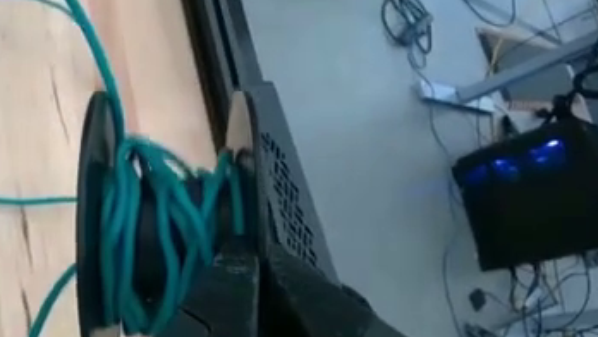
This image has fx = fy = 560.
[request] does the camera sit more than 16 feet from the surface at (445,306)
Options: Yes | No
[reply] No
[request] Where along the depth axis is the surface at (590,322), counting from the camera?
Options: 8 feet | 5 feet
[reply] 8 feet
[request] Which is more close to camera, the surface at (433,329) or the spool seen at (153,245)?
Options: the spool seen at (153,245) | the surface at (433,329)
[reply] the spool seen at (153,245)
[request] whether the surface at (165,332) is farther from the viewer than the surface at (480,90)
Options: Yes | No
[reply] No
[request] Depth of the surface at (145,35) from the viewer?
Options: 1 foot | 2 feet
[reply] 1 foot
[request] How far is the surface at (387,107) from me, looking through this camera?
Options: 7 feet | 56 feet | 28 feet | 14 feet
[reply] 7 feet
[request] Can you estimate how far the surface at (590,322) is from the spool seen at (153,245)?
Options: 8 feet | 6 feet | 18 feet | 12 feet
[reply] 8 feet
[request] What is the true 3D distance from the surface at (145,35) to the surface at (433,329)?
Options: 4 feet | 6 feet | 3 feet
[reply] 6 feet
